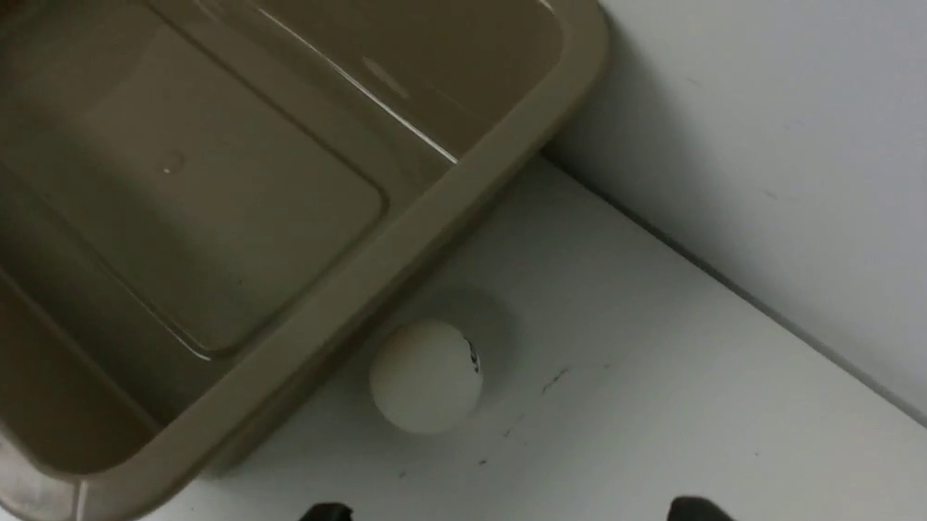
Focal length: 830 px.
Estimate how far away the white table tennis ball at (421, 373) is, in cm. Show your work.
Actual span ≈ 3.9 cm
Opposite edges: (386, 338), (465, 417)
Span in the image = √((465 − 386)² + (417 − 338)²) = 112 px
Distance = focal length × actual span / span in the image = 830 × 3.9 / 112 = 28.9 cm
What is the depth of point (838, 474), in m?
0.307
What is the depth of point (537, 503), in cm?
30.4
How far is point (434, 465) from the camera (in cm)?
31.1
